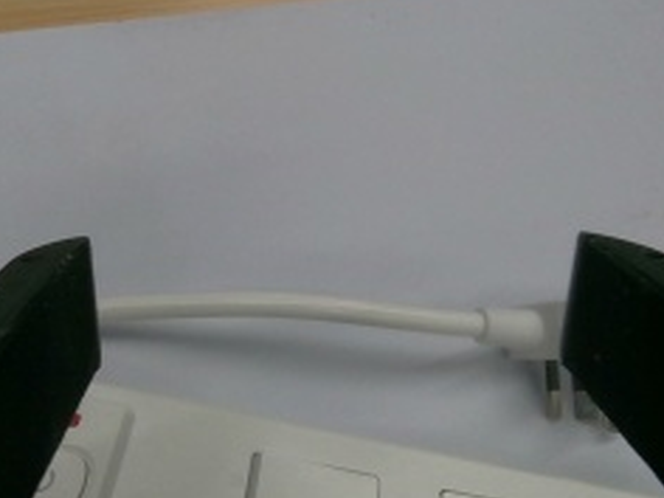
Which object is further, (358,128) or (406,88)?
(406,88)

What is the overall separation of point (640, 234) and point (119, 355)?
0.205 metres

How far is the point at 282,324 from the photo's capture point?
193mm

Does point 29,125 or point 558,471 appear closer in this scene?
point 558,471

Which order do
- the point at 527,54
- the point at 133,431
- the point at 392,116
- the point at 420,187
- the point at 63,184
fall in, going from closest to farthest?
the point at 133,431, the point at 63,184, the point at 420,187, the point at 392,116, the point at 527,54

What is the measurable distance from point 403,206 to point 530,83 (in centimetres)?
12.0

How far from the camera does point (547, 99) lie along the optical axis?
30.3 cm

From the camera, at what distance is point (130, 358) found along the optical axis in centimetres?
17.3

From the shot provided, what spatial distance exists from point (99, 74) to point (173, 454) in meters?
0.174

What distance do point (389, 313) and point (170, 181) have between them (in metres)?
0.097

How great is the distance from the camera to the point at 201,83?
0.257 metres

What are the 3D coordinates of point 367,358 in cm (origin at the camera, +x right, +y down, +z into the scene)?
(1.0, 3.4, 19.2)

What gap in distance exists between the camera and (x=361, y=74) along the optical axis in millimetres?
285

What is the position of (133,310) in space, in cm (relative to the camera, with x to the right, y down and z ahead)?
(-5.6, 1.8, 16.8)

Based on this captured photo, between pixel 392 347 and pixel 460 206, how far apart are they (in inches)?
2.88

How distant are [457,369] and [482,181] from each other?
3.56 inches

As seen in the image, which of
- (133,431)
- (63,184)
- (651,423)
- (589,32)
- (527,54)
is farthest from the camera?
(589,32)

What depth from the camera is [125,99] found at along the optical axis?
0.787 feet

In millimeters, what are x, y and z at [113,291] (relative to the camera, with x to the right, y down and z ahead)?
(-69, 13, 186)

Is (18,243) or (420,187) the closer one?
(18,243)

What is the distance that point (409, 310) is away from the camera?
0.176m

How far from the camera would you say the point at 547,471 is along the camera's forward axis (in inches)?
7.24

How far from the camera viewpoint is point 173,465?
134 mm
